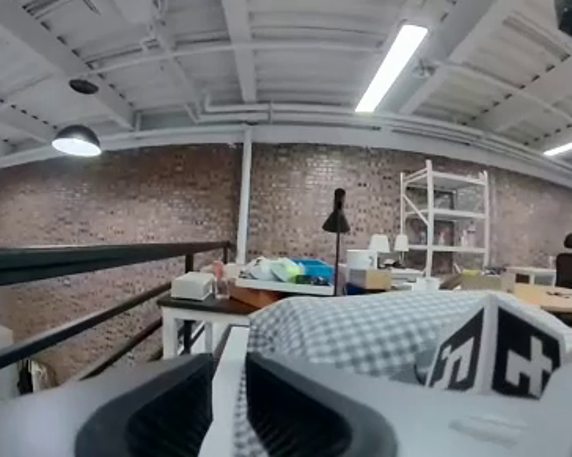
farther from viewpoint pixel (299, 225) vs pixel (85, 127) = Pixel (299, 225)
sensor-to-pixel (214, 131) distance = 3.05 m
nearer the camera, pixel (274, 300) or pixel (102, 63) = Pixel (274, 300)
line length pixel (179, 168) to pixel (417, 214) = 3.29 m
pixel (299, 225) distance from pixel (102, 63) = 3.13 m
